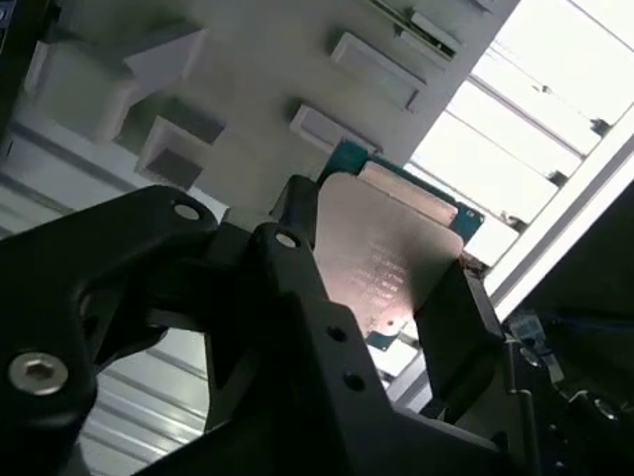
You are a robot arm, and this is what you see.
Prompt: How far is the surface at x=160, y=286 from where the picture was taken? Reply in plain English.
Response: Approximately 10.0 centimeters.

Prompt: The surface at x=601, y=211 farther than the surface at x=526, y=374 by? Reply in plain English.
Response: 25.1 centimeters more distance.

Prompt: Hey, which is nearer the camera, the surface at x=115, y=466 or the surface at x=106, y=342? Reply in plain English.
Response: The surface at x=106, y=342 is nearer the lens.

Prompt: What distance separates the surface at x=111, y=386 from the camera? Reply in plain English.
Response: The depth is 45.1 centimeters.

